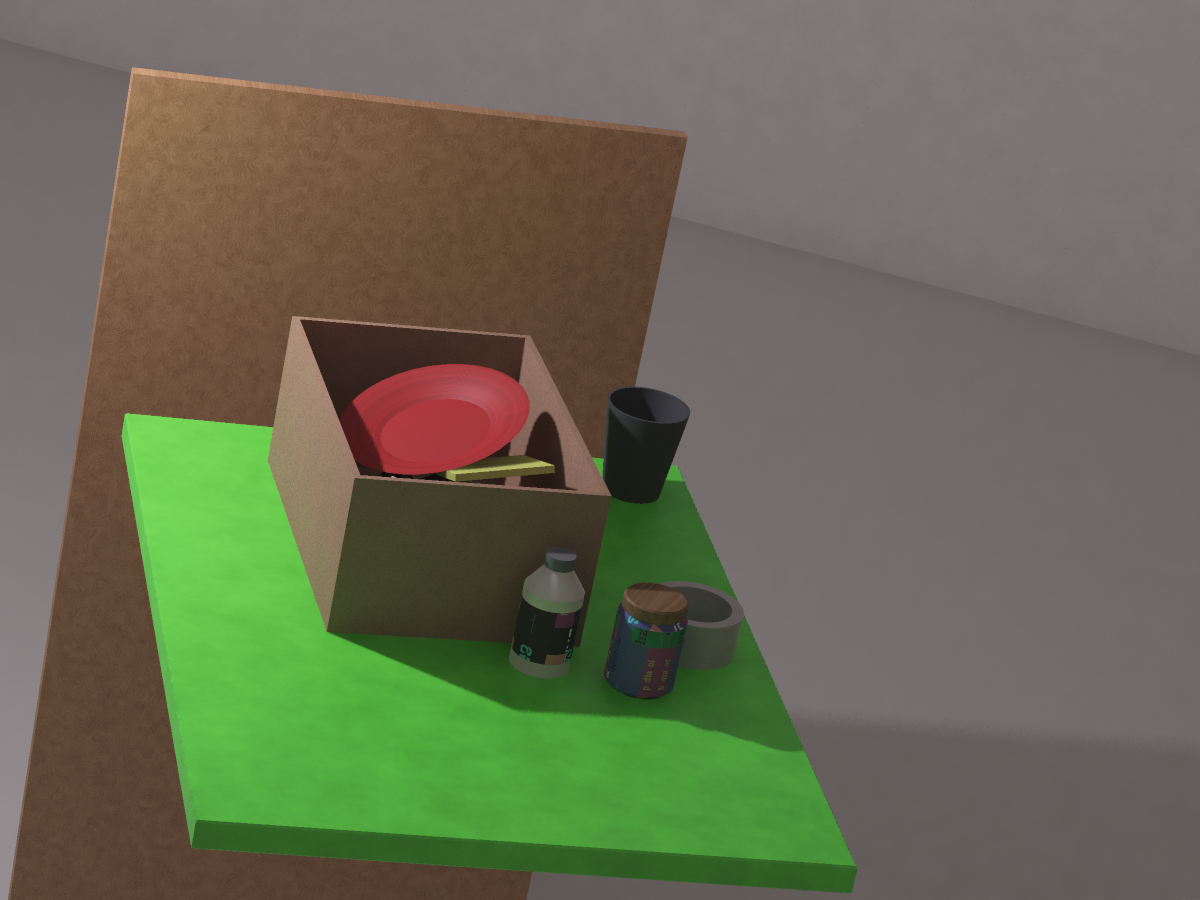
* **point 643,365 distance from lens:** 6.9 m
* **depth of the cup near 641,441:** 4.3 m
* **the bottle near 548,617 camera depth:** 3.9 m
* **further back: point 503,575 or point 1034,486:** point 1034,486
